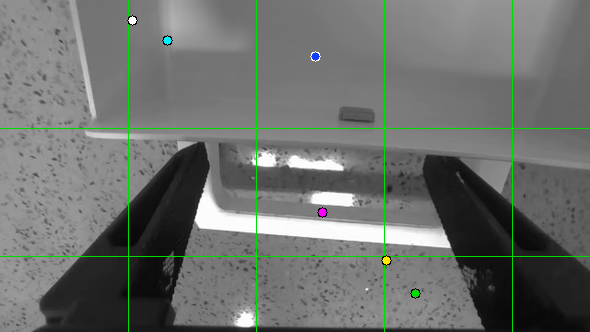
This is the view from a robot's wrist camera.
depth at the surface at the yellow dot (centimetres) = 19.2
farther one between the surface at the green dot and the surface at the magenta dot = surface at the green dot
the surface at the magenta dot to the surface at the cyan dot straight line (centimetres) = 11.9
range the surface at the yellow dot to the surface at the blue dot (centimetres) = 13.3
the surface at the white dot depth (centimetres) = 12.1
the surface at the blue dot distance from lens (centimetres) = 15.1
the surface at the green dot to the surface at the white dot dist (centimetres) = 22.2
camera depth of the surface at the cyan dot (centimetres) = 14.8
